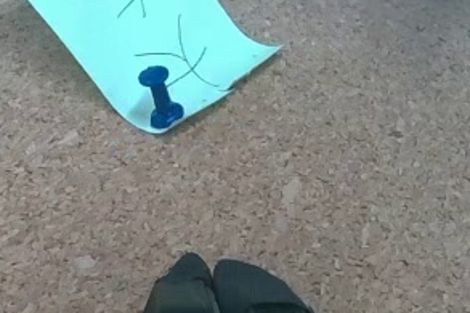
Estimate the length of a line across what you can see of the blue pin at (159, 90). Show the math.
Actual size: about 1.4 cm
Edge pixels: (153, 67), (169, 126)
Size in the image = sqrt((169 - 153)^2 + (126 - 67)^2) = 61 px
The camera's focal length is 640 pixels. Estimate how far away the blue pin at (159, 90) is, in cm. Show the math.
Distance from the camera = focal length * actual size / size in the image = 640 * 1.4 / 61 = 14.7 cm
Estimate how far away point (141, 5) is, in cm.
16.0
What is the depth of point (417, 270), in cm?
11.8
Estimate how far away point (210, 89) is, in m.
0.153
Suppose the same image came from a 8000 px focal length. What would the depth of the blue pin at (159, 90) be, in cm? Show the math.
Distance from the camera = focal length * actual size / size in the image = 8000 * 1.4 / 61 = 183.6 cm
